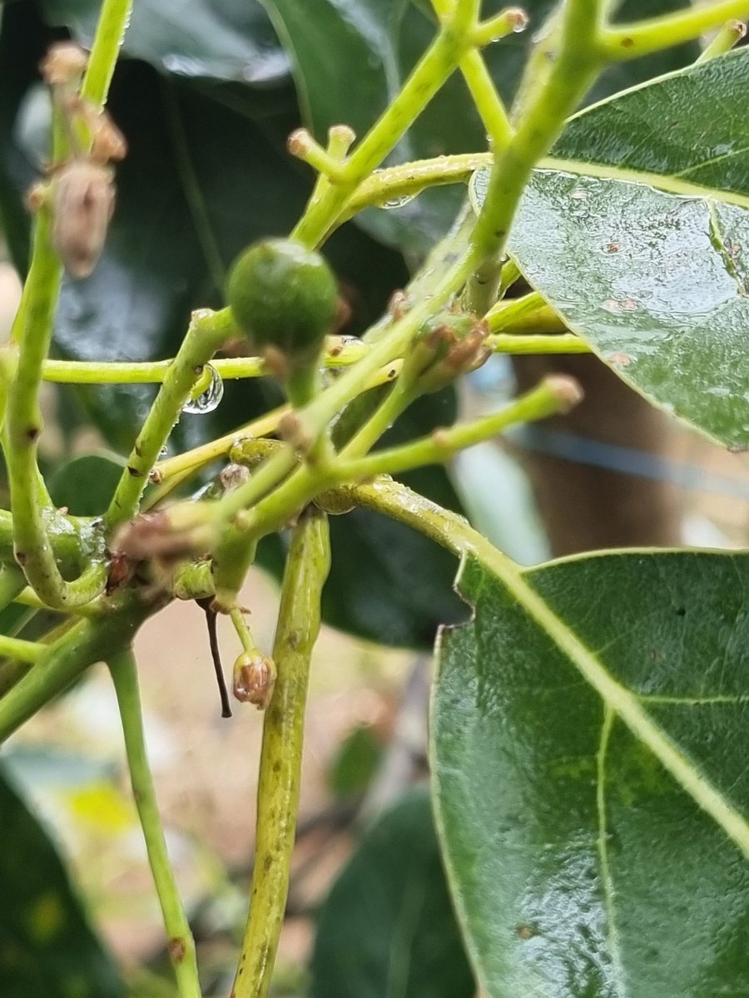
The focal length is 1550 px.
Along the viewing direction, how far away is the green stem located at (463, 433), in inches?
4.7 in
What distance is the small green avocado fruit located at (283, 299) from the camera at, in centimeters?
12.1 cm
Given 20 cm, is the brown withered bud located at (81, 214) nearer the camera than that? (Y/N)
Y
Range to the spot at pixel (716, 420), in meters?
0.158 m
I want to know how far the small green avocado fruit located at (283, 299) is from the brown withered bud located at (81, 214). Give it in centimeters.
1.7 cm
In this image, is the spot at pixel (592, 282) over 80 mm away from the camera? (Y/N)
Y
